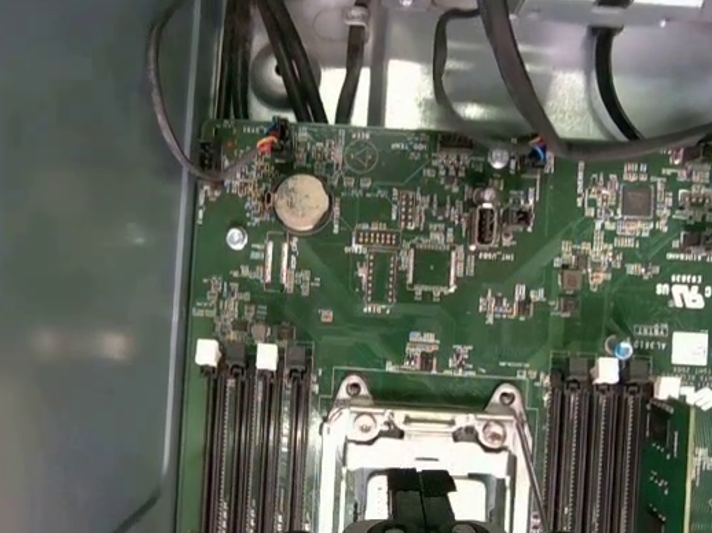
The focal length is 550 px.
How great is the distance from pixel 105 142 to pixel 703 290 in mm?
204

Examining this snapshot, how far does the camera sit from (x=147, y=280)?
17.5 cm

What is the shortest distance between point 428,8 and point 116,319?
163 millimetres

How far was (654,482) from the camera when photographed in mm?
179

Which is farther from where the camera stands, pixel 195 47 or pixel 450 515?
pixel 195 47

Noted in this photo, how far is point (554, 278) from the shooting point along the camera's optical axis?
197mm

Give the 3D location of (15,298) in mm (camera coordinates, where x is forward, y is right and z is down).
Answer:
(112, -69, 7)

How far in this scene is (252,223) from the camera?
20.2cm

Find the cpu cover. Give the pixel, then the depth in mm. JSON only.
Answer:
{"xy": [419, 429], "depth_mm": 192}

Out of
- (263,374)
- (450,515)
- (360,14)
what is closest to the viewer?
(450,515)

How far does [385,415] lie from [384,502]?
0.030 meters

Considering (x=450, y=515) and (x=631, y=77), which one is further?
(x=631, y=77)

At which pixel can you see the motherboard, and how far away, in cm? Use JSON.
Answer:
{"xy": [404, 318], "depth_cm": 19.9}

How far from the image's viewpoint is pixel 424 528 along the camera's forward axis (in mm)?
111

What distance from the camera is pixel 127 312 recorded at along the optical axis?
162 millimetres

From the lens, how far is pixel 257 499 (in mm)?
198

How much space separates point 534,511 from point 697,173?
0.452 feet

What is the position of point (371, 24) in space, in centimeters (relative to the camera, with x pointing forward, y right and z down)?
(21.6, 0.6, -9.7)

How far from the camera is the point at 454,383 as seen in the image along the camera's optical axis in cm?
19.8
